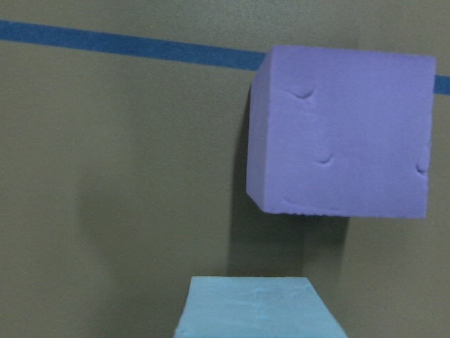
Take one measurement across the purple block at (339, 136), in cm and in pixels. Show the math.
Real span ≈ 6.0 cm
Opposite edges: (334, 214), (345, 50)
Apparent span = √((345 - 334)² + (214 - 50)²) = 164 px
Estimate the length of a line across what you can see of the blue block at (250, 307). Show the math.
Real span ≈ 6.0 cm
Opposite edges: (185, 307), (325, 307)
Apparent span = 325 - 185 = 140 px
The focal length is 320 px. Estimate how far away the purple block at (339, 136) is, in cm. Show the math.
Distance = focal length · real span / apparent span = 320 · 6.0 / 164 = 11.7 cm
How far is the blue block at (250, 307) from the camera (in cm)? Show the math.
Distance = focal length · real span / apparent span = 320 · 6.0 / 140 = 13.7 cm
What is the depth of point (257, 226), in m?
0.178
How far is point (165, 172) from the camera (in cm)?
17.4
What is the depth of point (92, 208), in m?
0.173
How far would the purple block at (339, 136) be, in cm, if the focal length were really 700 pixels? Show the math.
Distance = focal length · real span / apparent span = 700 · 6.0 / 164 = 25.6 cm
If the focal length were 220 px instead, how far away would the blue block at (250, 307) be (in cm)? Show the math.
Distance = focal length · real span / apparent span = 220 · 6.0 / 140 = 9.4 cm
